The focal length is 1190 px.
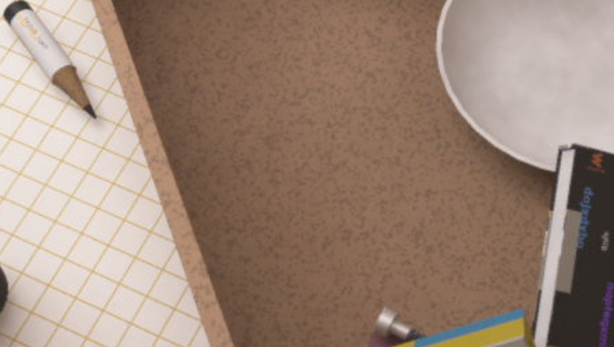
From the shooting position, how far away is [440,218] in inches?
28.45

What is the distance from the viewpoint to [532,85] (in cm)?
75.9

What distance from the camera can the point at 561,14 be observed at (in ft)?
2.569

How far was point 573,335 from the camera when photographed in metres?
0.578

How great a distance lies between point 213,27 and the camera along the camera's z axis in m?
0.793

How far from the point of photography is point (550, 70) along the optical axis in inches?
30.06

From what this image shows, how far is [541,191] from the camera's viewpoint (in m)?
0.728

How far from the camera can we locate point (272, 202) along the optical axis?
732 millimetres

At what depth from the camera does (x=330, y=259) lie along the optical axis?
713 mm

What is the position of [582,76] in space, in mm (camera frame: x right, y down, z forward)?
(178, -63, 760)

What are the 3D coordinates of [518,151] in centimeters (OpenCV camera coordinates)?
(12.7, -1.3, 71.1)
